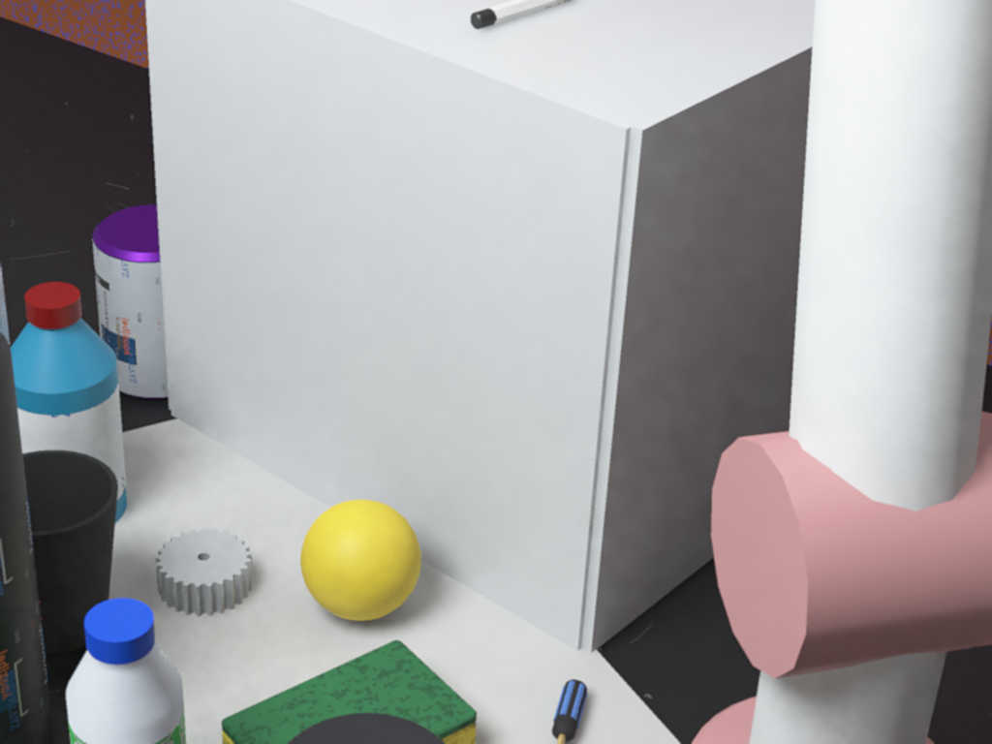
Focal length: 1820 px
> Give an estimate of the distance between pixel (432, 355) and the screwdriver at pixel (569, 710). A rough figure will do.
Looks like 20 centimetres.
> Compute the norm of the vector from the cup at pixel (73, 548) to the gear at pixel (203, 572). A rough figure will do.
Best guess: 9 centimetres.
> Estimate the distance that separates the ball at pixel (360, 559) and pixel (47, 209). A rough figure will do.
Around 57 centimetres.
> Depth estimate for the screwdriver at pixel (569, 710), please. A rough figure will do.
I'd estimate 94 centimetres.
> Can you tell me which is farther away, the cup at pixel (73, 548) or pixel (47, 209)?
It would be pixel (47, 209).
